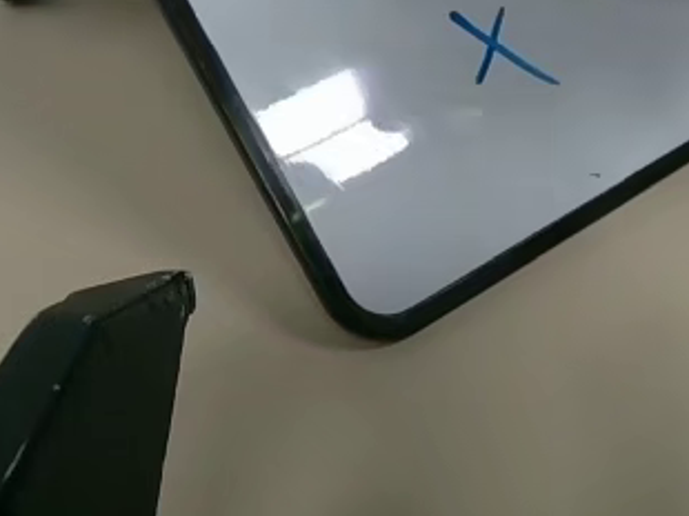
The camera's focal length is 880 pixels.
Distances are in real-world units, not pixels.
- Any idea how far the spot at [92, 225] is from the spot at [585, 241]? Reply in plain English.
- As the crow flies, the spot at [92, 225] to the spot at [585, 241] is 11.1 centimetres.
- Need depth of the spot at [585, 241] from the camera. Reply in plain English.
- In this image, the depth of the spot at [585, 241] is roughly 19.5 centimetres.
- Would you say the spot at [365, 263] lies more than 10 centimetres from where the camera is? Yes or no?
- Yes
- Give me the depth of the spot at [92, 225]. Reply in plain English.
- The camera is separated from the spot at [92, 225] by 20.2 centimetres.
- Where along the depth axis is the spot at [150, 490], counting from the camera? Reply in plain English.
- Along the camera's viewing axis, the spot at [150, 490] is 9.1 centimetres out.
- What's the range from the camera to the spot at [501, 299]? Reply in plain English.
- The spot at [501, 299] lies at roughly 18.5 centimetres from the camera.
